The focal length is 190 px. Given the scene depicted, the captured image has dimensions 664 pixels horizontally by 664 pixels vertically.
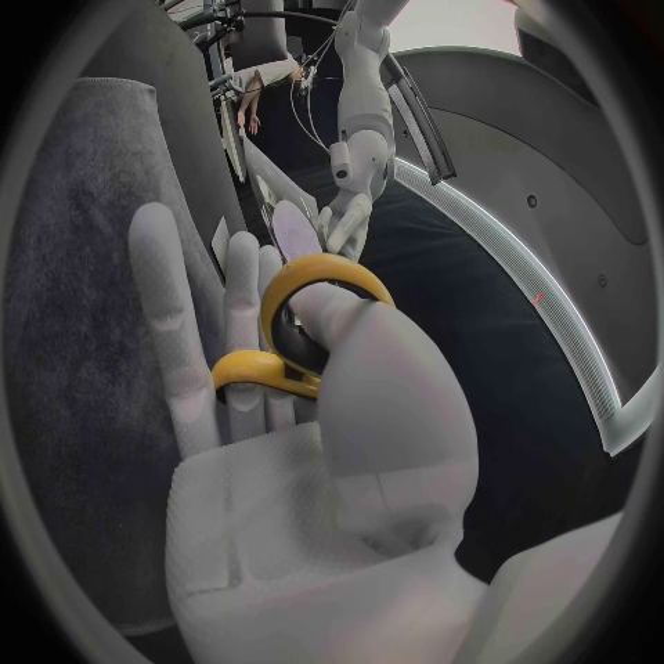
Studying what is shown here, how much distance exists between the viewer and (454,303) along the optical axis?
99.4cm

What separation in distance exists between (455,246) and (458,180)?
48.3cm

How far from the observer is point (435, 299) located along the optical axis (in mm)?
1031

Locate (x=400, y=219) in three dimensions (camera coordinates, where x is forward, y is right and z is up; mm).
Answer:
(1491, 657, 808)

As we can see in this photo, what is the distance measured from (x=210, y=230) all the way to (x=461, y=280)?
4.552 ft

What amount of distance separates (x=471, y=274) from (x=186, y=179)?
1.530 m

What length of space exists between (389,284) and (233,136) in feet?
4.863

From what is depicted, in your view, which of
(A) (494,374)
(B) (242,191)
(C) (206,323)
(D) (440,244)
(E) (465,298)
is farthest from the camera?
(B) (242,191)

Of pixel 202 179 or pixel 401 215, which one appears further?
pixel 401 215

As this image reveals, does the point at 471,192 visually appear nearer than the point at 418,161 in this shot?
Yes

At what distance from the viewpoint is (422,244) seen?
4.251 ft

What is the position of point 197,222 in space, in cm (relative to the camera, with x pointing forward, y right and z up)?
(21.4, -19.0, 12.7)

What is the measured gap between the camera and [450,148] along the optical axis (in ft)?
3.463

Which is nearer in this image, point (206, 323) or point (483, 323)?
point (206, 323)

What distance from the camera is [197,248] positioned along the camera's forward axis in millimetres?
203

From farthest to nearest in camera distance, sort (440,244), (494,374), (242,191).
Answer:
(242,191) → (440,244) → (494,374)

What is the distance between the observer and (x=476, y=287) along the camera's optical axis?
102.1cm

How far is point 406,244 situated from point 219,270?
4.525ft

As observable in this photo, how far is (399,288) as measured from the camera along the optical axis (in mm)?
1107

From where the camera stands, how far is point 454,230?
135.3 centimetres

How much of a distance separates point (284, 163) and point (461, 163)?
202.8 cm

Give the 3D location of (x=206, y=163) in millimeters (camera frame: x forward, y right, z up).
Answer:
(272, -245, 272)

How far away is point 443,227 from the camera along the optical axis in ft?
4.554
